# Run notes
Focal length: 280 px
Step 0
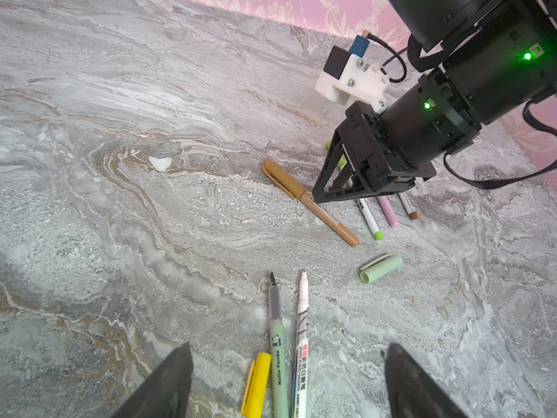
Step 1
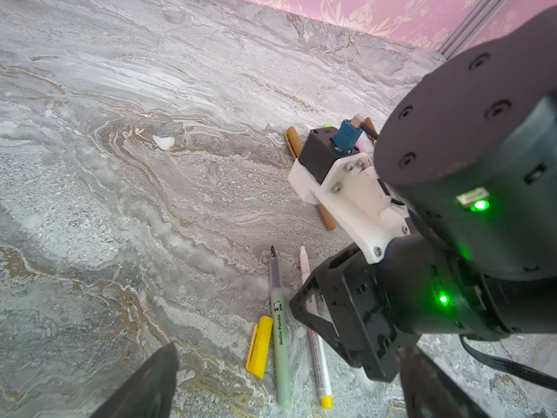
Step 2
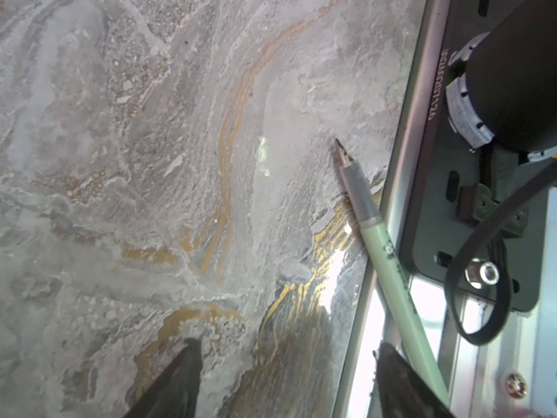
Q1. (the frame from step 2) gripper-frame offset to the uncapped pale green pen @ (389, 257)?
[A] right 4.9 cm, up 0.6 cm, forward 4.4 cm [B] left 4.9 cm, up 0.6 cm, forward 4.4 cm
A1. A

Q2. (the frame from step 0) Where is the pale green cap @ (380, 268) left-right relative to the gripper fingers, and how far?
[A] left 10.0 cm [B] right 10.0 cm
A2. B

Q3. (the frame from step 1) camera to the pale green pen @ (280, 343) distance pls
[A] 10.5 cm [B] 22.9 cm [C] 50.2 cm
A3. B

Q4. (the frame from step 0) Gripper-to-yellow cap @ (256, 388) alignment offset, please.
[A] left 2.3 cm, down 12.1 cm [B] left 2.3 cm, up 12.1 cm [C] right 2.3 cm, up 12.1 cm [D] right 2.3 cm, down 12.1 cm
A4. A

